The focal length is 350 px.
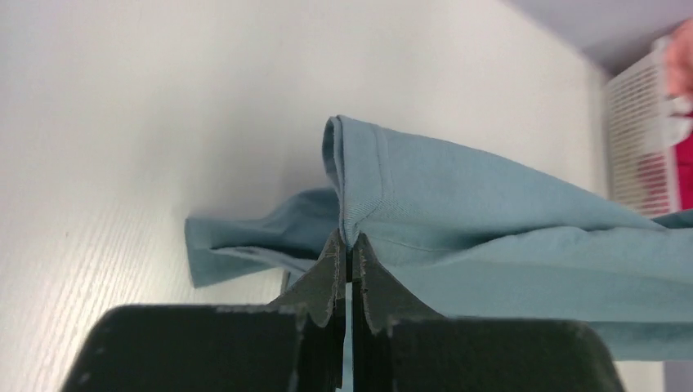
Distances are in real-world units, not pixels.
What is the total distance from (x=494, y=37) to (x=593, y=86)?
0.961 ft

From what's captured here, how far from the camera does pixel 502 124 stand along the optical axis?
0.54 metres

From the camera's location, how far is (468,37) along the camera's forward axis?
53.6 centimetres

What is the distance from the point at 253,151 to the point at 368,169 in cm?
20.7

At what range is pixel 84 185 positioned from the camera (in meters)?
0.28

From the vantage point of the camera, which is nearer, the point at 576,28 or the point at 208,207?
the point at 208,207

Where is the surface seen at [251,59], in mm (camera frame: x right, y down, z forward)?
(-105, -145, 362)

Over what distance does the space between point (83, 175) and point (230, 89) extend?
0.15 metres

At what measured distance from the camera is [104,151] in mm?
288

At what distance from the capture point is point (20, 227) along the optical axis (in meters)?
0.26

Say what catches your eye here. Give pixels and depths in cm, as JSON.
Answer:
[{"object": "stitched hem", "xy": [360, 188], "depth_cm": 16.7}]

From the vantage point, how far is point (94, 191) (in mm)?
281

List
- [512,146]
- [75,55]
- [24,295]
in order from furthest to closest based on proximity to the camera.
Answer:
[512,146], [75,55], [24,295]

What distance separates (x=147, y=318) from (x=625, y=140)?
2.557 ft

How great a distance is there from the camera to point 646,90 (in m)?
0.61

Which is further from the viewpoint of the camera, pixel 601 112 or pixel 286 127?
pixel 601 112

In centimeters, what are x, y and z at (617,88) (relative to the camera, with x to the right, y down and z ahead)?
(48.6, -20.4, 64.1)

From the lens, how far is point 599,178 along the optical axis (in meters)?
0.66
